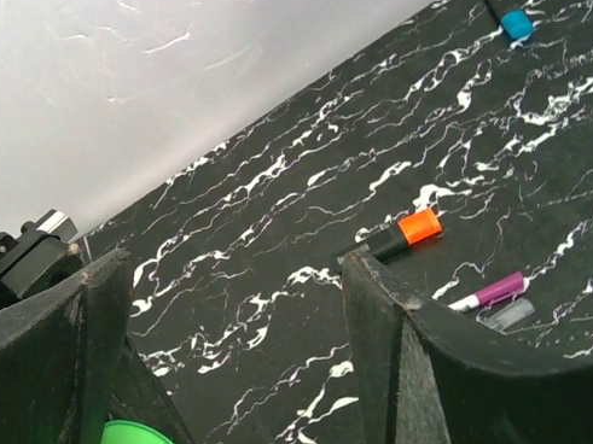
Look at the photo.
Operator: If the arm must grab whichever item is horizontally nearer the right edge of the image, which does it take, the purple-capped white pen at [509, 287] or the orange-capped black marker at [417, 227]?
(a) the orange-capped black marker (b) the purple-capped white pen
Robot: (b) the purple-capped white pen
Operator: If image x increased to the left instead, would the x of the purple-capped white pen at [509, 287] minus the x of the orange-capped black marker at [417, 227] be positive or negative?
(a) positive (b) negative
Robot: (b) negative
